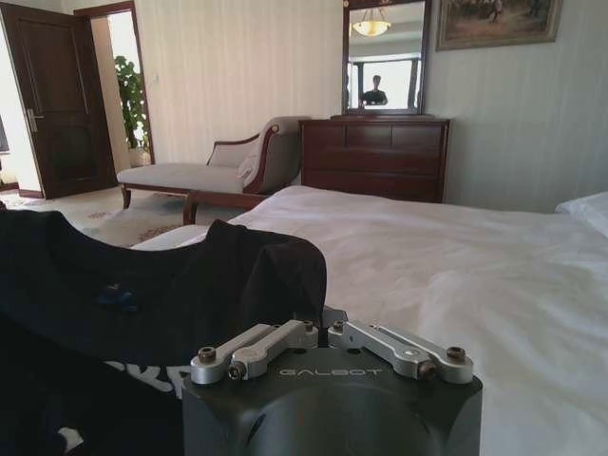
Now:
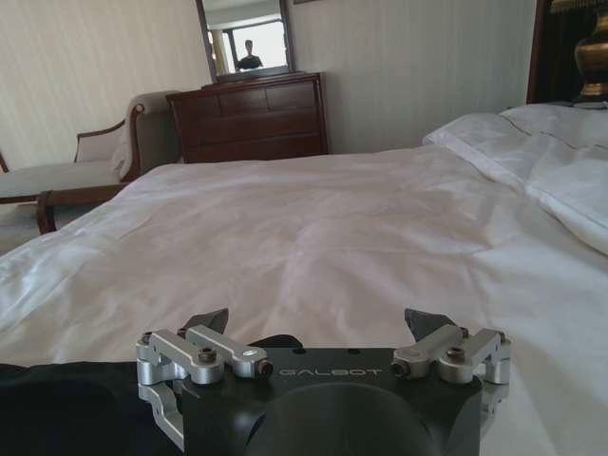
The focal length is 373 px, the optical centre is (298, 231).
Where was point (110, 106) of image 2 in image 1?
[247, 122]
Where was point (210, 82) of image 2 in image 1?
[339, 113]
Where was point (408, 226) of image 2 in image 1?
[544, 297]
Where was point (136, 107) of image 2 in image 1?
[272, 127]
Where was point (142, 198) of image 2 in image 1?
[282, 214]
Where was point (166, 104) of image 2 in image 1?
[297, 128]
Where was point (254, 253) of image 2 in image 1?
[389, 288]
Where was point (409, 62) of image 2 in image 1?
[549, 119]
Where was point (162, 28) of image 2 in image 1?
[308, 60]
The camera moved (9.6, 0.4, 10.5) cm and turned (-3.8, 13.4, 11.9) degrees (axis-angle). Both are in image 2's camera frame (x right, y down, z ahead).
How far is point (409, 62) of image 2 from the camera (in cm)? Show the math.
Same point in image 1: (549, 119)
Lens distortion: small
Corrected for the turn = (549, 119) rotated by (3.8, -13.4, -11.9) degrees = (415, 68)
Shift in x = 415 - 409 = 6 px, too small to triangulate
Estimated depth ~ 283.7 cm
